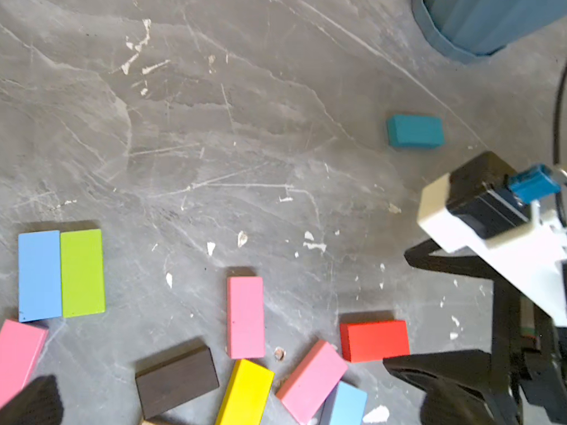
<question>Before I go further, how long is the dark brown block at x=174, y=382 in cm?</question>
<answer>Looks like 5.8 cm.</answer>
